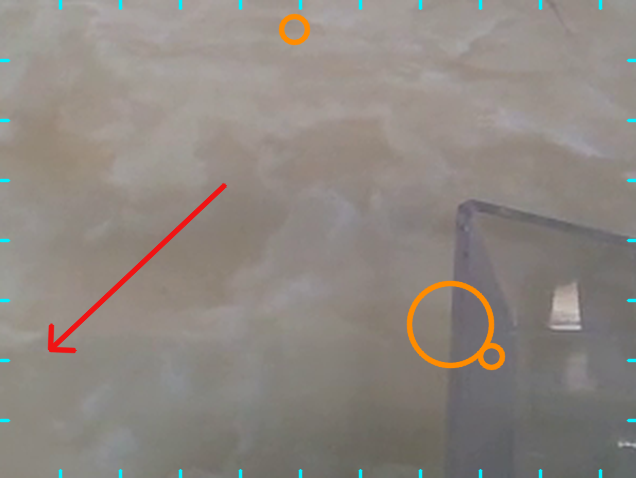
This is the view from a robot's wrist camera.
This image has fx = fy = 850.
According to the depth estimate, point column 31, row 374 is 20.1 cm from the camera.
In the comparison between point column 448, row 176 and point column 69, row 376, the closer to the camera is point column 69, row 376.
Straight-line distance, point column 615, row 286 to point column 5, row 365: 15.1 cm.
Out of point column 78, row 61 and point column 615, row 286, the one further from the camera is point column 78, row 61.
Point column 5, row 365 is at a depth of 20.2 cm.
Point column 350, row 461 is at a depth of 18.7 cm.
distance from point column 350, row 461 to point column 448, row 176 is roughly 9.0 cm
